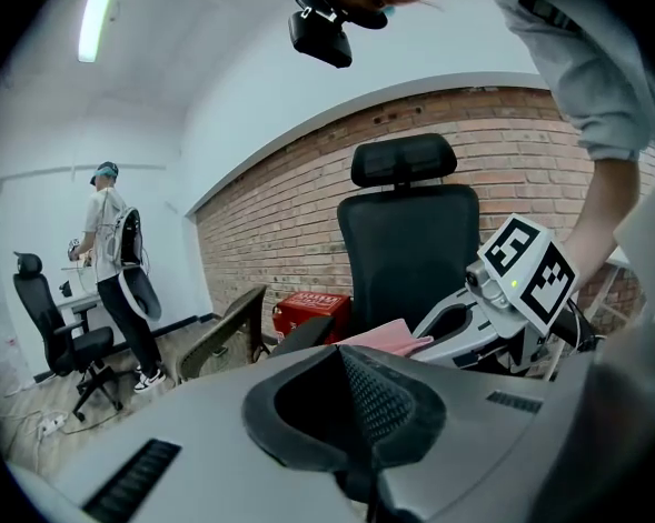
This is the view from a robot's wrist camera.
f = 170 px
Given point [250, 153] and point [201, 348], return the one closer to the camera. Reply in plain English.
Point [201, 348], it seems.
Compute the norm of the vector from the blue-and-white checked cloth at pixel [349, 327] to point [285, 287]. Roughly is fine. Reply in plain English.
This image doesn't seem to have a blue-and-white checked cloth in it.
